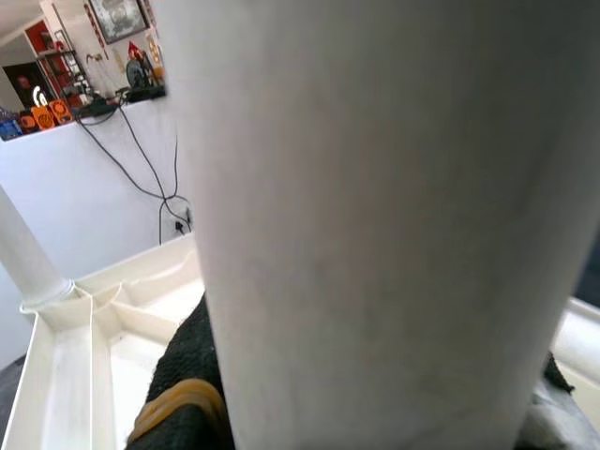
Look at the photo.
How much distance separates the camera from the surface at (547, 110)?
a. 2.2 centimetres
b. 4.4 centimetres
b
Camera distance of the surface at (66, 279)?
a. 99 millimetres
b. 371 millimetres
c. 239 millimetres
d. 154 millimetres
b
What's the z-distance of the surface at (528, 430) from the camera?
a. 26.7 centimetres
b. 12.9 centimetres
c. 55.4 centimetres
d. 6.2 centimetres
d
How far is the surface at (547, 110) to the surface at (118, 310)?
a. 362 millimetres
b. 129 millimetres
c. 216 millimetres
a
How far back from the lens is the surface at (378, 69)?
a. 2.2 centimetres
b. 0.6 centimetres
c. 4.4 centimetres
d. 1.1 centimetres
c
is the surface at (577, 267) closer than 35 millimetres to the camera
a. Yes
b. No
b
